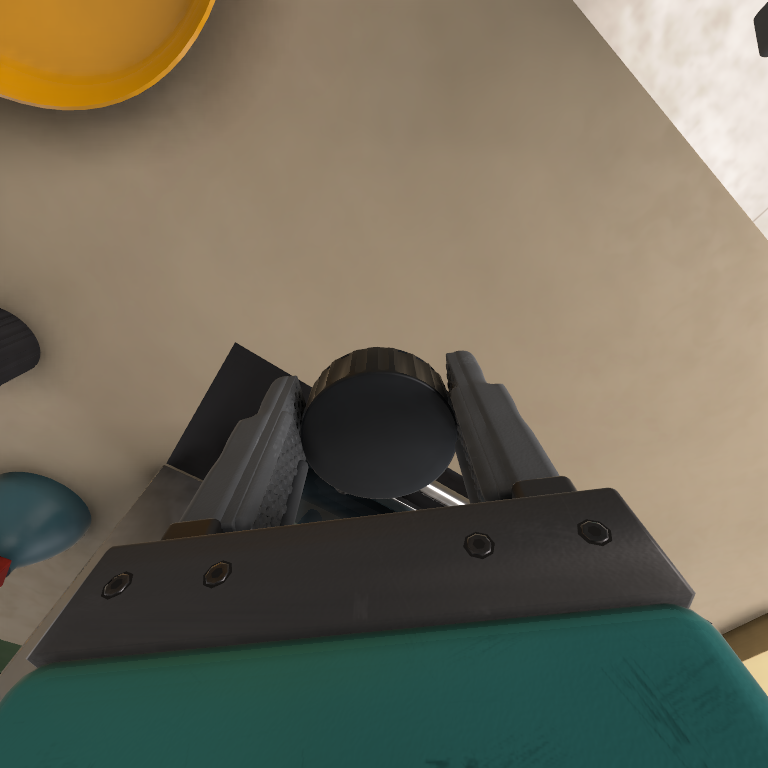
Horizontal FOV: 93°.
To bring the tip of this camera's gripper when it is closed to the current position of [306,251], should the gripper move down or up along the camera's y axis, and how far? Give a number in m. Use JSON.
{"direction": "up", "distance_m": 0.118}

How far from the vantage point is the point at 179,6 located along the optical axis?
0.748ft

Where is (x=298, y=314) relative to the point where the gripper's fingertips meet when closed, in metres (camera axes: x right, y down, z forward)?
(-0.076, -0.069, 0.186)

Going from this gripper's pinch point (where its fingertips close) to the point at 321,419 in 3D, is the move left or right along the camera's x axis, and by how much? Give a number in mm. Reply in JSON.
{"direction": "left", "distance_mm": 20}

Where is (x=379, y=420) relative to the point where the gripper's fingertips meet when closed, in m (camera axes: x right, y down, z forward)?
(0.002, 0.010, -0.020)

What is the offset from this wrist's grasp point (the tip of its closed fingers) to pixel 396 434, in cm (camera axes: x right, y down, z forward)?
(0.8, 1.5, -1.7)

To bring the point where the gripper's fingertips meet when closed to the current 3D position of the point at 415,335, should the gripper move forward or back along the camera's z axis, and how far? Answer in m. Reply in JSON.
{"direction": "forward", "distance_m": 0.197}

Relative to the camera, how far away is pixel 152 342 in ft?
1.154

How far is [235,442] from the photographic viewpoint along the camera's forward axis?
0.111 metres

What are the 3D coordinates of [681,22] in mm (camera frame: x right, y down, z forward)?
(661, -803, 810)

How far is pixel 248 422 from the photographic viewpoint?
0.394 ft

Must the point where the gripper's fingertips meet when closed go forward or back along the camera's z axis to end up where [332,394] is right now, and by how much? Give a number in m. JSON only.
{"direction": "back", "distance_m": 0.025}

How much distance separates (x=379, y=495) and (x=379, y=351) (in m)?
0.060

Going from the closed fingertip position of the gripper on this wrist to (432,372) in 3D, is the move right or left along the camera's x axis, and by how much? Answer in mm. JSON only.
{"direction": "right", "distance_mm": 23}

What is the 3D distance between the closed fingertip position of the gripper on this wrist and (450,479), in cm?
31.7

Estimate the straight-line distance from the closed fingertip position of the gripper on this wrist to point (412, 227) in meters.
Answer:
0.204

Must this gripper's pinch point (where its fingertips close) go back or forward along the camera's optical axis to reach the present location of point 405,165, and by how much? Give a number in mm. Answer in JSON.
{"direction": "forward", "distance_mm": 130}

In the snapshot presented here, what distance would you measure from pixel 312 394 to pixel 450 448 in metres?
0.057

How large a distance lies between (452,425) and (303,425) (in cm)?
5.5

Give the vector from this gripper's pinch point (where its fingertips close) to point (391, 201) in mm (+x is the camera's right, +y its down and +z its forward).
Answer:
(9, -152, 142)
